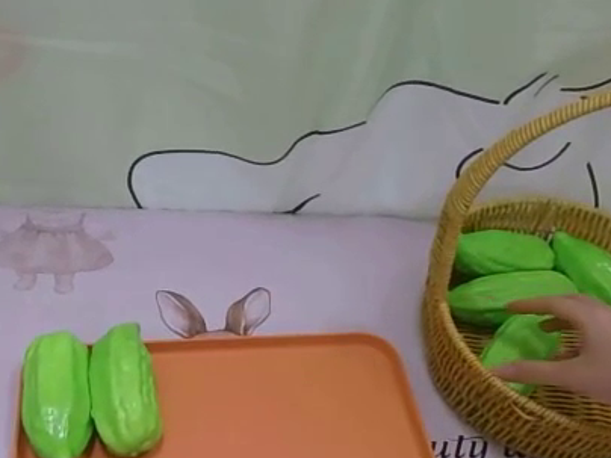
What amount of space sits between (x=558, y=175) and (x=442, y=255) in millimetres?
268

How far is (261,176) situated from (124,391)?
289 mm

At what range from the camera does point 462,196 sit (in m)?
0.503

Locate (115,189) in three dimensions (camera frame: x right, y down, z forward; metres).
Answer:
(-0.183, -0.042, 0.695)

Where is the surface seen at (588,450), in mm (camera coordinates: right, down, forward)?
(202, 174, 511)

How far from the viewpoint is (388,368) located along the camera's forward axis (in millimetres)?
585

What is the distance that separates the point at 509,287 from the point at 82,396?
362 millimetres

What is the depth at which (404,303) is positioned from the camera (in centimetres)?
66.5

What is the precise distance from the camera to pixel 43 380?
0.487 m

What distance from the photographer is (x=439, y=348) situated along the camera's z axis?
563mm

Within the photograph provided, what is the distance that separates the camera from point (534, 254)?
2.146 feet

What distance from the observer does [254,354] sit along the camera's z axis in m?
0.581

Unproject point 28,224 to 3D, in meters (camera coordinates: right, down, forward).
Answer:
(-0.263, -0.005, 0.676)

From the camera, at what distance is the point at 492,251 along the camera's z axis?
2.072ft

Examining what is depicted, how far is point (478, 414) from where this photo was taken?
54.3 centimetres

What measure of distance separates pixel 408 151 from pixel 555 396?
279mm

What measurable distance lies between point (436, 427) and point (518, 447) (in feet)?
0.203
